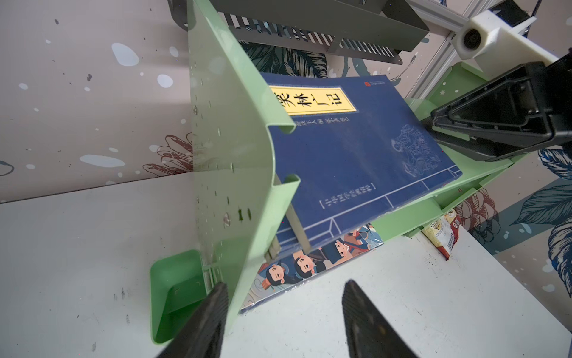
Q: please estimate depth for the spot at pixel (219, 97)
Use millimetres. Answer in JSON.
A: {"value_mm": 120}
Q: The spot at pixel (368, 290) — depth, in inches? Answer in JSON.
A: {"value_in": 16.6}
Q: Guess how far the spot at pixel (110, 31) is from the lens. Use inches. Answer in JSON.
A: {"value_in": 11.3}
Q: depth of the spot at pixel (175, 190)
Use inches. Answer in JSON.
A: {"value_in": 17.8}
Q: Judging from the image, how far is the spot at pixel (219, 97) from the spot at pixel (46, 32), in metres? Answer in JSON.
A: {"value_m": 0.329}
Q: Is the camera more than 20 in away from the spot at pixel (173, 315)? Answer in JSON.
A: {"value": false}
